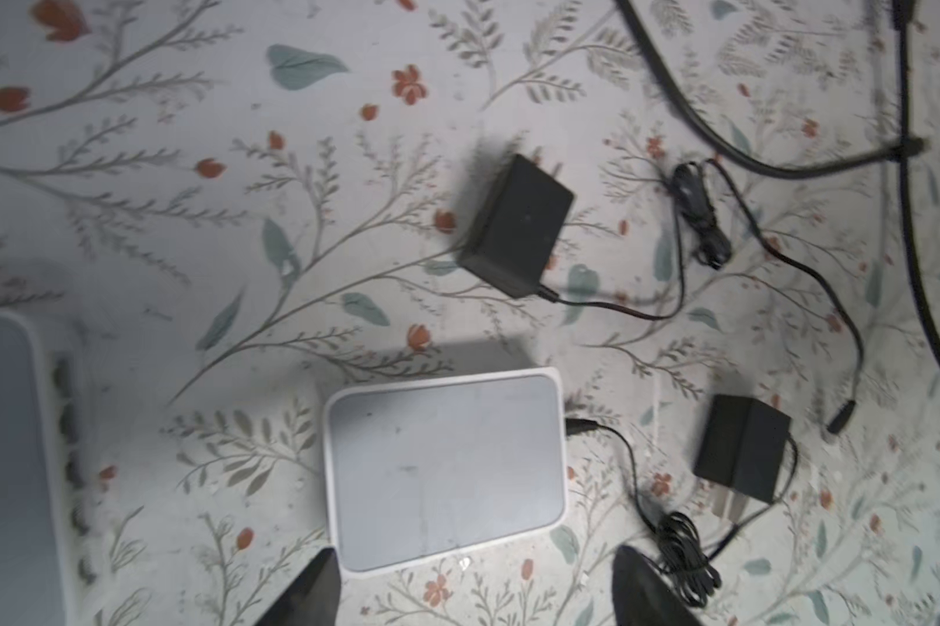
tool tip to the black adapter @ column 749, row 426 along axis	0.110 metres
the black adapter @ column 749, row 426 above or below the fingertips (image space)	Above
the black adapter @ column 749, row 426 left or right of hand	Right
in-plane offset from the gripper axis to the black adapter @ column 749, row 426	Right by 0.152 metres; down by 0.045 metres
